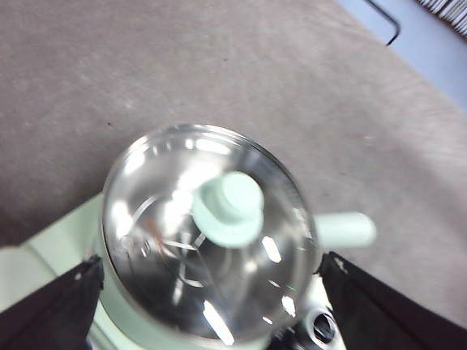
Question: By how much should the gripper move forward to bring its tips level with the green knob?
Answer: Around 97 mm to go.

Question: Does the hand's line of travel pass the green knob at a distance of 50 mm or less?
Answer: yes

